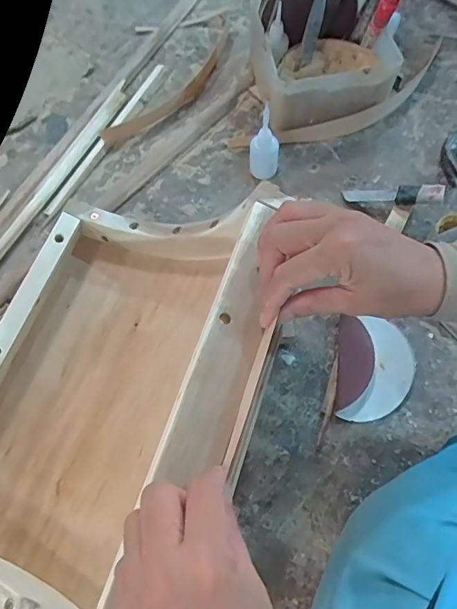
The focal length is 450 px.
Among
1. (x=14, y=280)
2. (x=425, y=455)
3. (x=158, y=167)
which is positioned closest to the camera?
(x=425, y=455)

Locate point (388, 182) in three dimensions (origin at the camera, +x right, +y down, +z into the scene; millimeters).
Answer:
(199, -152, 555)

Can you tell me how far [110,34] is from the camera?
0.674m

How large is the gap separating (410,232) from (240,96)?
11.61 inches

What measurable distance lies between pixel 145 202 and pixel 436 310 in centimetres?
38.5

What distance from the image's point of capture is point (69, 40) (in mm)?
667

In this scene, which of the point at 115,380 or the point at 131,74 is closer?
the point at 115,380

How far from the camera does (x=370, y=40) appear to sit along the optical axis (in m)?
0.555

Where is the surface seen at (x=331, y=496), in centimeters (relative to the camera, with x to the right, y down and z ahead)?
(9.9, 18.5, 42.8)

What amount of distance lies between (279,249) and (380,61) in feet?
1.377

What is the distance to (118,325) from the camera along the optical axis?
1.560ft

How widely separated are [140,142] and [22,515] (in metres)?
0.457

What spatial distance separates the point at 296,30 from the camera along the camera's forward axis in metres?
0.550

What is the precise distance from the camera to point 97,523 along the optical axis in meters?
0.377

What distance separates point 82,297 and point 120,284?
0.144ft

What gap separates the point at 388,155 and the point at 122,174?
1.131 ft

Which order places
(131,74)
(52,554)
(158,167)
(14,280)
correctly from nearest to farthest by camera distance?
1. (52,554)
2. (14,280)
3. (158,167)
4. (131,74)

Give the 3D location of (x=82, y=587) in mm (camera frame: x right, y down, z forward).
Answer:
(-117, 227, 358)

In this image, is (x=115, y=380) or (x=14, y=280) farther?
(x=14, y=280)

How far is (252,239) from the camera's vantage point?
1.114ft

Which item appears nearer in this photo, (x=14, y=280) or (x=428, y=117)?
(x=14, y=280)

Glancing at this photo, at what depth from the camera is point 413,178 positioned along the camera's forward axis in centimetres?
56.1

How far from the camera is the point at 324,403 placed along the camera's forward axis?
0.460 m
